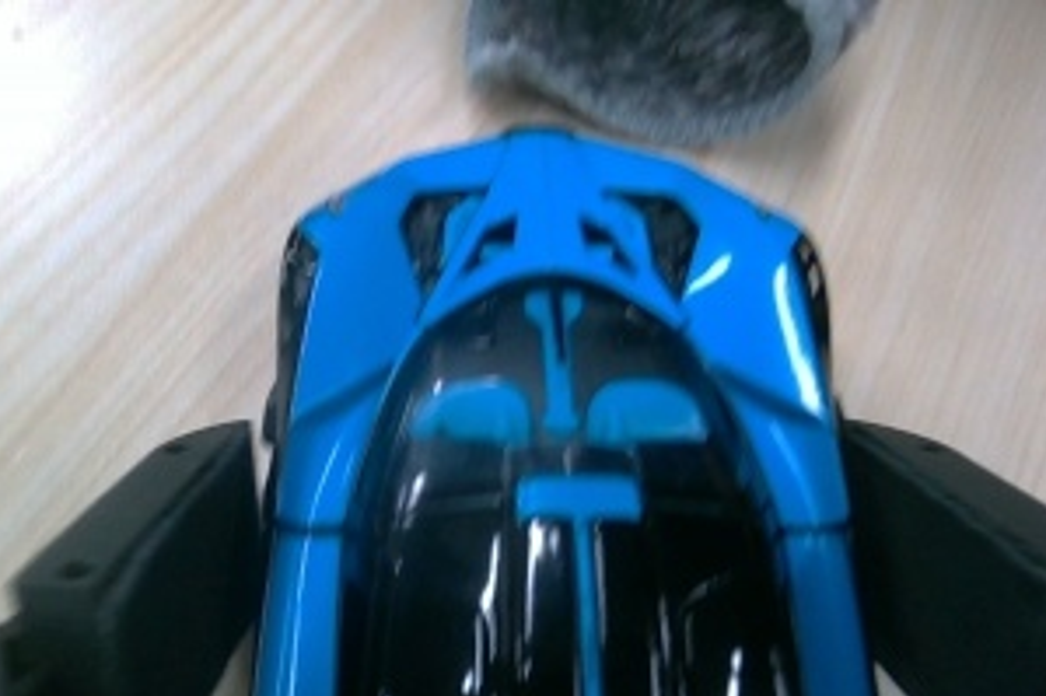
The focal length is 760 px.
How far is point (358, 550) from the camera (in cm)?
6.9
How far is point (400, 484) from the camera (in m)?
0.071
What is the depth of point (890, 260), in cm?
12.3
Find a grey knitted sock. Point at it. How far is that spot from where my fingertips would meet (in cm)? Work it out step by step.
Where the fingertips would meet: pixel (538, 463), depth ~ 11.2 cm
Grey knitted sock: pixel (676, 71), depth ~ 13.0 cm
Forward = object depth - fingertip depth = 13.0 - 11.2 = 1.8 cm
Right of the fingertips ~ 2.6 cm
Down from the fingertips ~ -6.6 cm
Distance = sqrt(forward**2 + right**2 + down**2) = sqrt(1.8**2 + 2.6**2 + (-6.6)**2) = 7.3 cm
